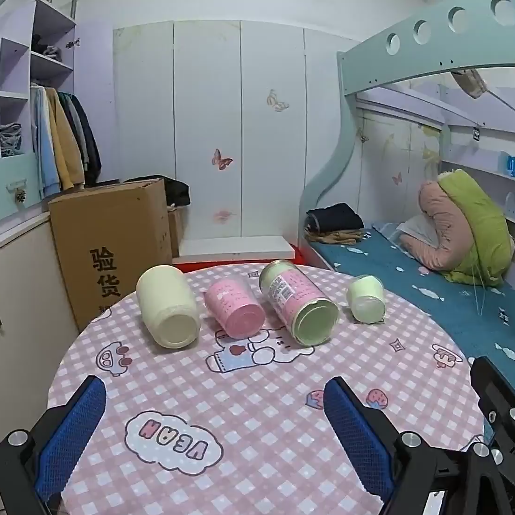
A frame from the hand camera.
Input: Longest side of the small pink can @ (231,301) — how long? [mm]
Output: About 87 mm, I think.
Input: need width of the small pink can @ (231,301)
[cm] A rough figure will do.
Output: Approximately 6 cm.
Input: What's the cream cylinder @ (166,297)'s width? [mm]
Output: roughly 70 mm
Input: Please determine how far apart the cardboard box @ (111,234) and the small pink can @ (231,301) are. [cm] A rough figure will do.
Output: Looks like 84 cm.
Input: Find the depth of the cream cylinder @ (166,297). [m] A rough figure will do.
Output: 0.35 m or so.
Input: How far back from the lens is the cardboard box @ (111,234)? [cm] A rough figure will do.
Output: The cardboard box @ (111,234) sits about 105 cm away.
